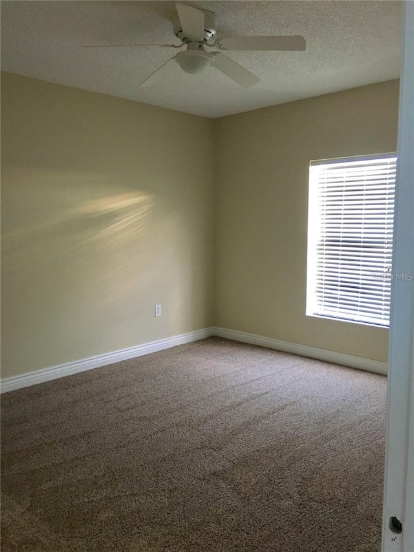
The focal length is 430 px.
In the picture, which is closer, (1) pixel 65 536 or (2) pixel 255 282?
(1) pixel 65 536

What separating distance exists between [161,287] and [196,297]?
0.55m

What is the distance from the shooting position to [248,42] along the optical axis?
7.34 ft

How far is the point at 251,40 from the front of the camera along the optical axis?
221cm

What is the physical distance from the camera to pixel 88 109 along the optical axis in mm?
3756

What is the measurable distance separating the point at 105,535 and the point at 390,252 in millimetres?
2905

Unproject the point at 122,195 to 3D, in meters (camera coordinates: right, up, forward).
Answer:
(-0.79, 0.76, 4.07)

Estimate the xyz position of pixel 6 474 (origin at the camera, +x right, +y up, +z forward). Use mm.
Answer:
(-1065, -1049, 2305)

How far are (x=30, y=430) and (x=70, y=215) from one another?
177 cm

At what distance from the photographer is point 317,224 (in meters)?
4.18

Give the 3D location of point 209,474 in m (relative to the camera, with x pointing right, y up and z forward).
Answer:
(0.02, -1.05, 2.31)

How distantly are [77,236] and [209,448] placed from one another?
2.14 metres

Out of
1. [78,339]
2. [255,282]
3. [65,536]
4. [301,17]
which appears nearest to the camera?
[65,536]

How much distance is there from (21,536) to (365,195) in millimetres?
3448

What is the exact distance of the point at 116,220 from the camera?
4.04m

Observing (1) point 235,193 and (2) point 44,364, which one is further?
(1) point 235,193

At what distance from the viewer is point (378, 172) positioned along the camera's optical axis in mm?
3711

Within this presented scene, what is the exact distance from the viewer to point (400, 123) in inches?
23.2

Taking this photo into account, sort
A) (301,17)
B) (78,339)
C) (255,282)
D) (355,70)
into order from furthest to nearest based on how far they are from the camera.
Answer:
(255,282), (78,339), (355,70), (301,17)

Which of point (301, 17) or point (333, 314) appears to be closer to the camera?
point (301, 17)

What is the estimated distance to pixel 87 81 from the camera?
3494mm

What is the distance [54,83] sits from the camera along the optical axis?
11.5 ft

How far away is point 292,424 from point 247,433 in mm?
335
